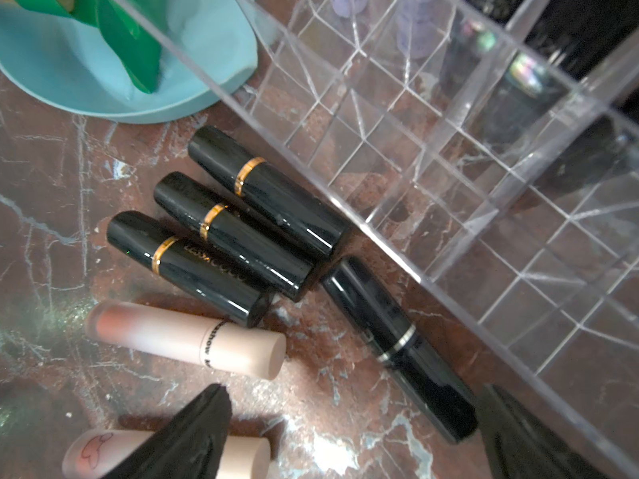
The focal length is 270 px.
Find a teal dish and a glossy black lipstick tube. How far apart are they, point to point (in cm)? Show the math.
Teal dish: pixel (53, 54), depth ≈ 14.4 cm
Glossy black lipstick tube: pixel (181, 262), depth ≈ 11.7 cm
Offset across the image ≈ 13.4 cm
Depth offset = 14.4 - 11.7 = 2.7 cm
Straight-line distance = √(offset across the image² + depth offset²) = √(13.4² + 2.7²) = 13.7 cm
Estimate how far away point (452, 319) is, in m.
0.12
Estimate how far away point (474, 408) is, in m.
0.10
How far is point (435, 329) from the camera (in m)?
0.12
